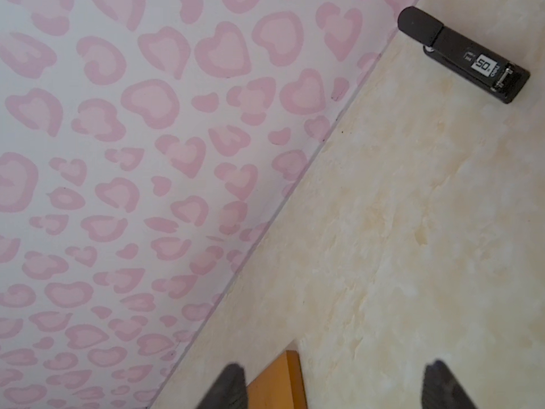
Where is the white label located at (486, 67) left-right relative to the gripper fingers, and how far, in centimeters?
From here, 14.7 cm right.

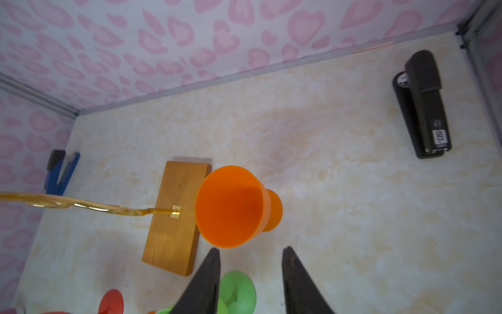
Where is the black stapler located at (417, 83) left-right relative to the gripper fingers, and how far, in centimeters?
From here, 25.9 cm right.

